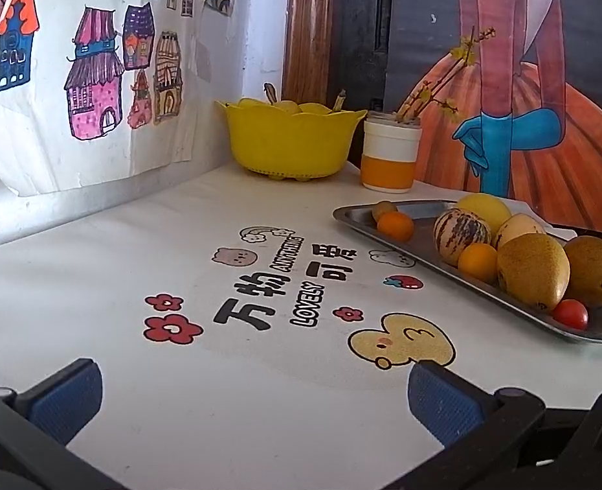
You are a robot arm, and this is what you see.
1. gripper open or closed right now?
Open
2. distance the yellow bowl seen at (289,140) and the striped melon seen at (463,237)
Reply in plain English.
My estimate is 12.2 inches.
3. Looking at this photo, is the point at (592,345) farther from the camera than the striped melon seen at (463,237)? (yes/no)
No
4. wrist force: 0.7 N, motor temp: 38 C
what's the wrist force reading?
The wrist force reads 0.7 N.
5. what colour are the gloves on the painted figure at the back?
Blue
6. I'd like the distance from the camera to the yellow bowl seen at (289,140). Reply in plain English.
Looks like 23.8 inches.
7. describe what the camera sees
A white tabletop printed with cartoon stickers and Chinese characters, with a metal tray of fruit on the right, a basket and a jar holding twigs at the back, and drawings on the walls.
